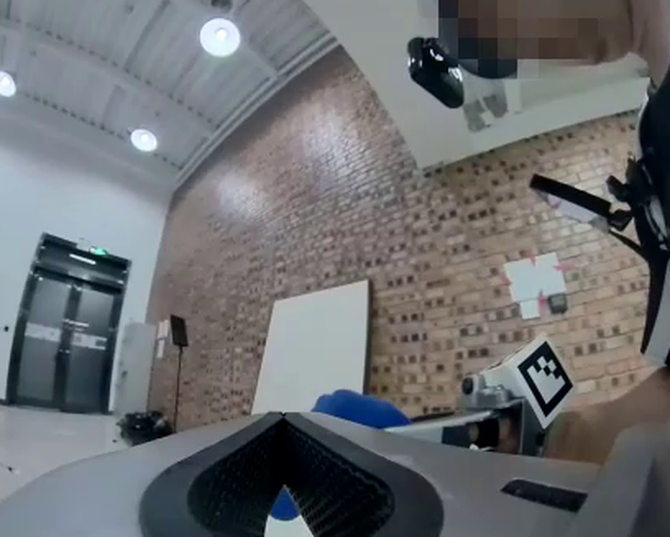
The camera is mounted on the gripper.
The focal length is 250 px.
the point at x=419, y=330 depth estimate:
1495mm.
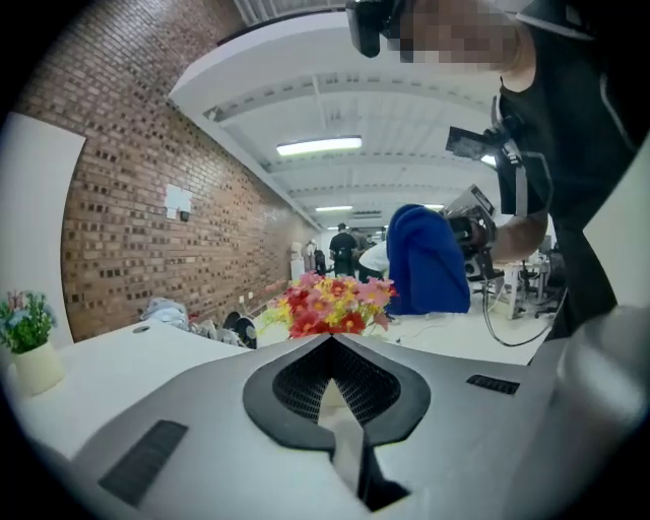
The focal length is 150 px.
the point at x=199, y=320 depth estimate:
1273mm.
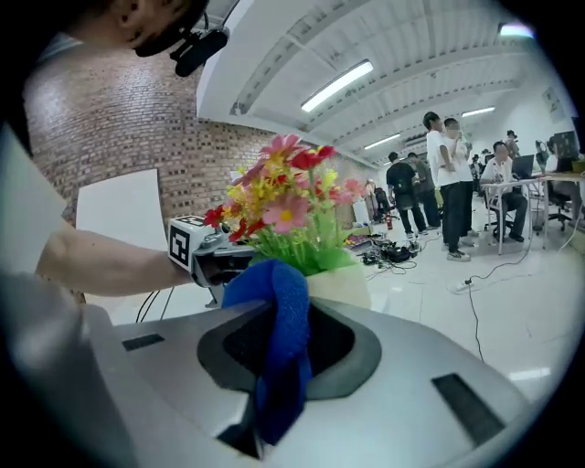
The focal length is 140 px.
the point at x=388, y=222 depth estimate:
3343mm.
